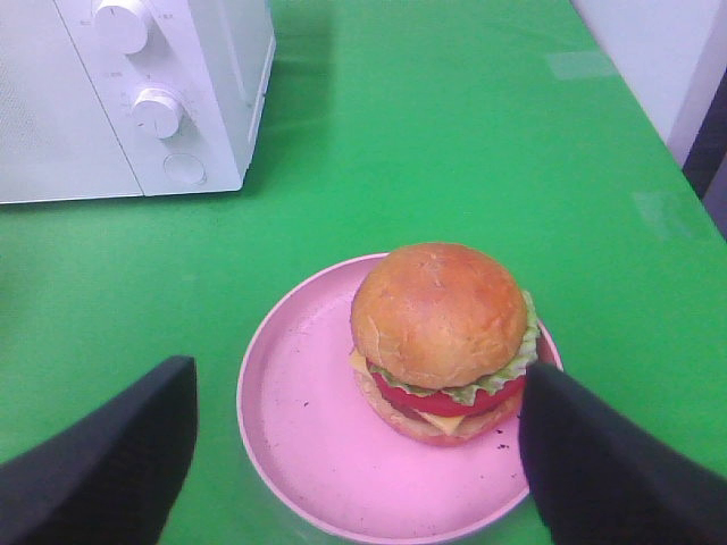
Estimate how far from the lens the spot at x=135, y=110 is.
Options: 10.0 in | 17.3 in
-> 17.3 in
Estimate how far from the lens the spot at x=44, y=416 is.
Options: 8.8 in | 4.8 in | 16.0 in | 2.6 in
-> 16.0 in
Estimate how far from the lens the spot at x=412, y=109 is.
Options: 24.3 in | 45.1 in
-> 24.3 in
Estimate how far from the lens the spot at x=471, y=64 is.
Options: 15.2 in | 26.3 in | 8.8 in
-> 26.3 in
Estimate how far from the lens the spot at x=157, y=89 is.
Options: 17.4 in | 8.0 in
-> 17.4 in
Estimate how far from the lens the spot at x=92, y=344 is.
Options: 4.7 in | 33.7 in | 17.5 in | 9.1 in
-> 17.5 in
